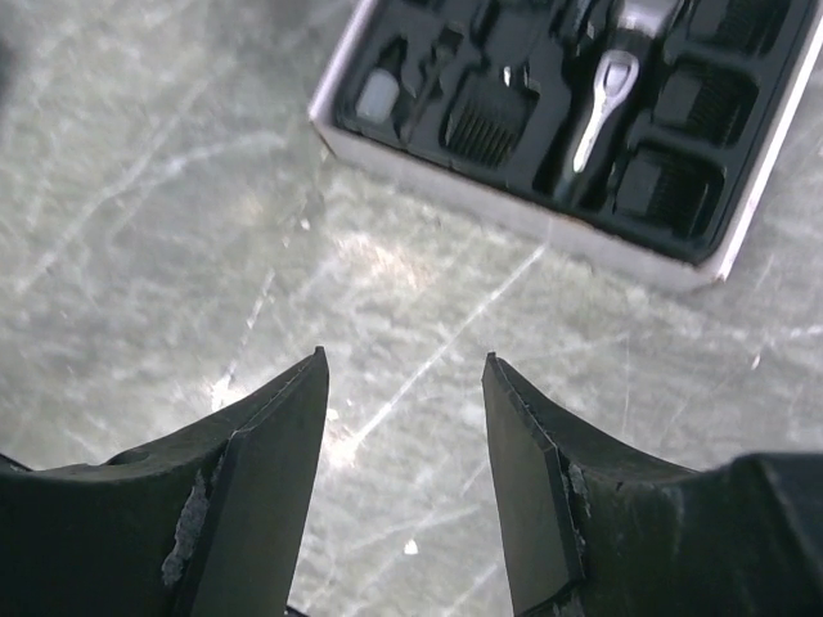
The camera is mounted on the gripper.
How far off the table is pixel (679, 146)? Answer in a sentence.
Pixel (679, 146) is 0.052 m above the table.
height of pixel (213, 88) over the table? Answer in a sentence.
Pixel (213, 88) is 0.000 m above the table.
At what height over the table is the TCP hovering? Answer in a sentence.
The tool tip's height over the table is 0.211 m.
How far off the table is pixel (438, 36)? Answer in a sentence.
Pixel (438, 36) is 0.053 m above the table.
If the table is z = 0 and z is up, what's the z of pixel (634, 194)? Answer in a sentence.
Measured up from the table, pixel (634, 194) is at 0.046 m.
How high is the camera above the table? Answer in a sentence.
The lens's height over the table is 0.359 m.
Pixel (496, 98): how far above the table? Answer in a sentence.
Measured up from the table, pixel (496, 98) is at 0.048 m.
